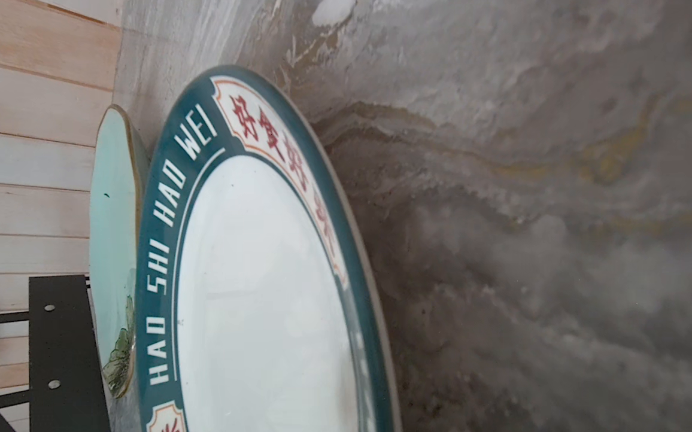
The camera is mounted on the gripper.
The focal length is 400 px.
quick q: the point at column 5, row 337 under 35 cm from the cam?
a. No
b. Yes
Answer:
a
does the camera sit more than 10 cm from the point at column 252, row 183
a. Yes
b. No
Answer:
a
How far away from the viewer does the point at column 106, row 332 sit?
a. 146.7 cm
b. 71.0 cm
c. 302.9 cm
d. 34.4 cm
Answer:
d
